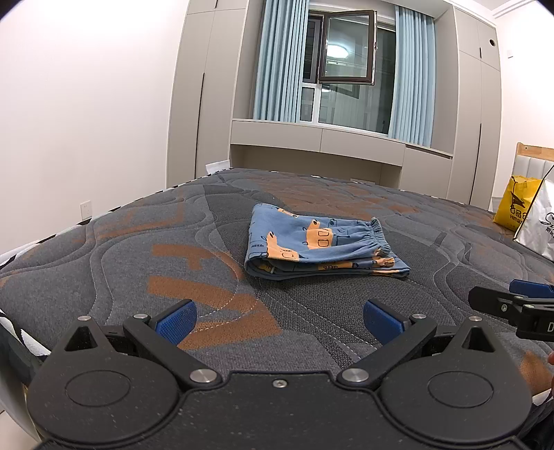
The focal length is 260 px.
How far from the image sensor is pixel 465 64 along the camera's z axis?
1435 mm

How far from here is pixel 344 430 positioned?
0.136 ft

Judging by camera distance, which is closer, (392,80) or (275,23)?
(275,23)

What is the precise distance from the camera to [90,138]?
1085 mm

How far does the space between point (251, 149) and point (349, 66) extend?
139.0 centimetres

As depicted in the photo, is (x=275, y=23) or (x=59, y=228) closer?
(x=59, y=228)

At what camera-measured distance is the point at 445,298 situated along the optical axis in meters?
0.289

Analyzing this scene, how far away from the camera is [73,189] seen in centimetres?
103.7

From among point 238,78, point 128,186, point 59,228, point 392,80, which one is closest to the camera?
point 59,228

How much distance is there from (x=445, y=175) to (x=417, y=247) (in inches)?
71.15

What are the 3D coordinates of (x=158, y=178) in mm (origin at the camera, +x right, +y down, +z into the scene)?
(-978, -476, 1868)

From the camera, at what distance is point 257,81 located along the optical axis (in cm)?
207.3

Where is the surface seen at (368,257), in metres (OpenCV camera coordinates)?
(0.113, 0.025, 0.322)

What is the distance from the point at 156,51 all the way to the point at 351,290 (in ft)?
6.777

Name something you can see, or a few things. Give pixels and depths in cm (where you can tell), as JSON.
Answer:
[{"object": "white wall", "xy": [86, 103], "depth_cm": 96.8}, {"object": "white bag", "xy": [540, 221]}, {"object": "yellow bag", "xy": [516, 203]}]

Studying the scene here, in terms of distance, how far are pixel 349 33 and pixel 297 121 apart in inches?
48.98

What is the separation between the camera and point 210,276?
0.286m

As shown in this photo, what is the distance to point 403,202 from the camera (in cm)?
100.9
